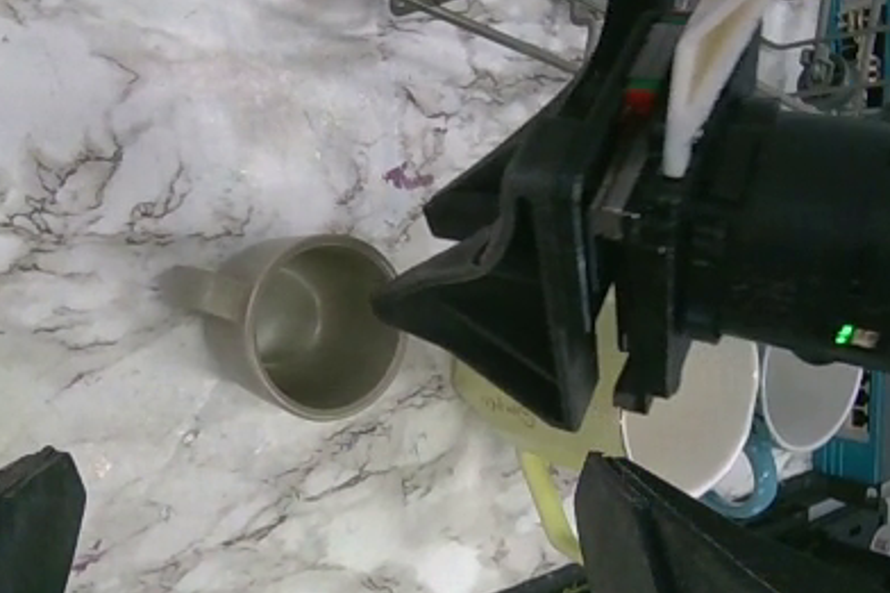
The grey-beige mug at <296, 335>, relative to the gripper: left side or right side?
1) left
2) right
1
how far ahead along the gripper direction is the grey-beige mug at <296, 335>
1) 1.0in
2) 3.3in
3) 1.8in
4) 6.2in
4
